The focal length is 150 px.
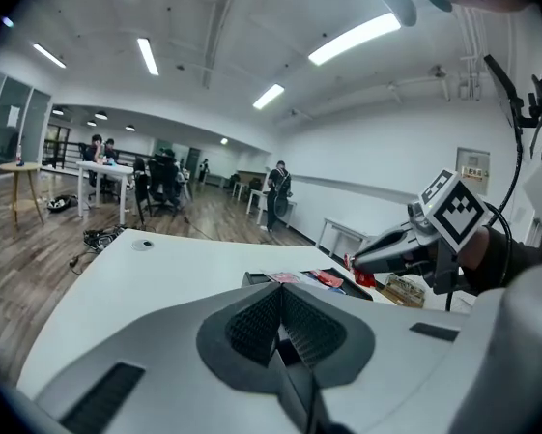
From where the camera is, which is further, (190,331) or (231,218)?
(231,218)

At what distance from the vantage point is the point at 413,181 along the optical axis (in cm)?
148.3

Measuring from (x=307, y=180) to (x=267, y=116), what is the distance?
2526 millimetres

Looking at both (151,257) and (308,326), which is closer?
(308,326)

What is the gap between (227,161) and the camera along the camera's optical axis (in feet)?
17.500

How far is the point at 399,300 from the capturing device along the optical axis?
124.5cm

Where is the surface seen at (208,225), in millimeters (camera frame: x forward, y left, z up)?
(2559, 1139, -161)

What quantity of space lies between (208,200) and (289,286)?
4581 mm

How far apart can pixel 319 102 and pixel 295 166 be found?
1.711 meters

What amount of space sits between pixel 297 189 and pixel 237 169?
9.907 feet

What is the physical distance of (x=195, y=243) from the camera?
46.2 centimetres

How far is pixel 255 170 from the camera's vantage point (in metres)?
5.482

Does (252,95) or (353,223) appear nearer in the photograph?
(353,223)

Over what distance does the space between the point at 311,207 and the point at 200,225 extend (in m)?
2.326

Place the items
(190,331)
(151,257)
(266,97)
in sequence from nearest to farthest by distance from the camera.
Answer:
1. (190,331)
2. (151,257)
3. (266,97)

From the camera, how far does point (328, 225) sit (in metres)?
2.761

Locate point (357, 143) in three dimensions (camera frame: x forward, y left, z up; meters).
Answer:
(2.249, -1.586, 1.350)

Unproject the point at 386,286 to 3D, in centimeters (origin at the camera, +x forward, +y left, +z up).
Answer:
(145.6, -145.9, -90.5)

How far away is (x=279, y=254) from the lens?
21.52 inches

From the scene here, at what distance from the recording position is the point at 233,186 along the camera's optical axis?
5706 millimetres

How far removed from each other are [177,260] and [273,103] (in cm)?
428.2

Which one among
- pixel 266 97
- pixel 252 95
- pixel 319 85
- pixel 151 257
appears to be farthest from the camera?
pixel 252 95

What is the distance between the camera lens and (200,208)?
3359 mm
